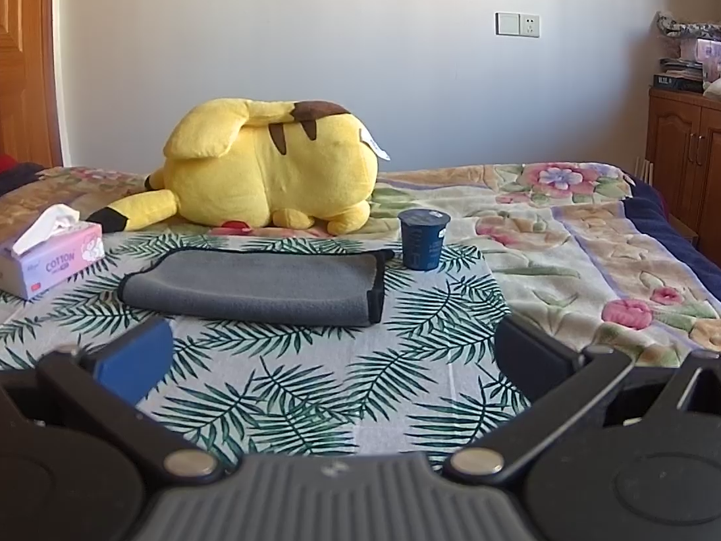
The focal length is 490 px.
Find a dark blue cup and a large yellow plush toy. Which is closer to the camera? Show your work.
Dark blue cup: at (423, 227), depth: about 59.5 cm
Large yellow plush toy: at (288, 164), depth: about 81.2 cm
Compare the depths: 59.5 < 81.2
Closer: dark blue cup
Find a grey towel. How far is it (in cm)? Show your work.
Position in the image: (203, 283)
Edges: (120, 286), (383, 288)
Size in the image = sqrt((383 - 120)^2 + (288 - 286)^2) = 263 px
Physical size: about 29.6 cm
Distance from the camera = focal length * physical size / size in the image = 490 * 29.6 / 263 = 55.1 cm
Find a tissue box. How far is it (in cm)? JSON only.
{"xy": [50, 262], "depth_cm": 53.5}
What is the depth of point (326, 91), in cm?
177.1
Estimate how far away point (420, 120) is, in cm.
176.5
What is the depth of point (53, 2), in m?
1.718
